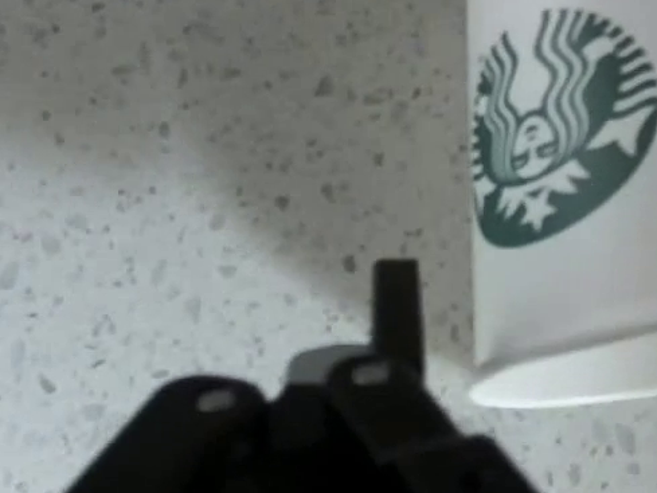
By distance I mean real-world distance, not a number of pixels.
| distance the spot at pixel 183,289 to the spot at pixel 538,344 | 8.9 cm |
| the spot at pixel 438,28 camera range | 22.6 cm |
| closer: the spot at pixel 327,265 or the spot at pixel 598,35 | The spot at pixel 598,35 |
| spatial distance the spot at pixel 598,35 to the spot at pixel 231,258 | 9.2 cm |
